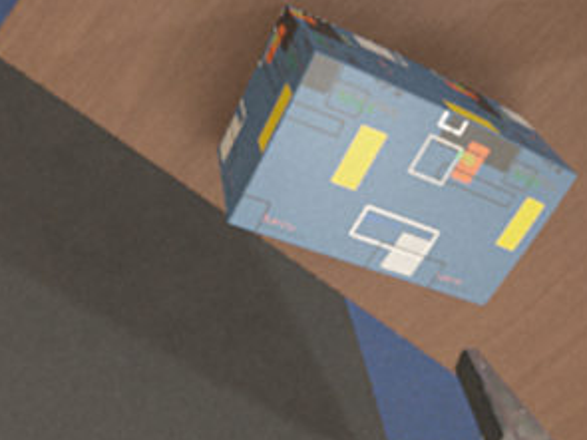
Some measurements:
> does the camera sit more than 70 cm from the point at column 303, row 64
Nope
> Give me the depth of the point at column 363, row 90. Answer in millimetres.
It's about 311 mm away.
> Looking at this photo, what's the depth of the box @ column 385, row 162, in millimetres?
Its depth is about 336 mm.
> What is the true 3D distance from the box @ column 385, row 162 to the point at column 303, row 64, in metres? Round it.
Approximately 0.07 m.
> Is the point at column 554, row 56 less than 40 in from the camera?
Yep
